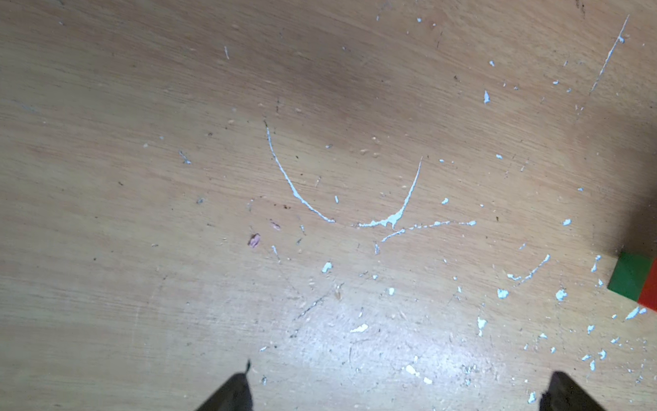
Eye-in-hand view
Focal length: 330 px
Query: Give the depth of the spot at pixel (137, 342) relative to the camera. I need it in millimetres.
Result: 221 millimetres.
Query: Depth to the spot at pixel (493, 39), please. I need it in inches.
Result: 8.0 inches.
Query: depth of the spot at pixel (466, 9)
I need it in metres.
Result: 0.201 metres.
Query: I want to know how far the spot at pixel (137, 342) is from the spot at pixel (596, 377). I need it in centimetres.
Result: 33.4 centimetres.
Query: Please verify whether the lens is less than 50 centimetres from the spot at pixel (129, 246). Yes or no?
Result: Yes.
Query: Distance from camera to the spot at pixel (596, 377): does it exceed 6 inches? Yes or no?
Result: Yes.
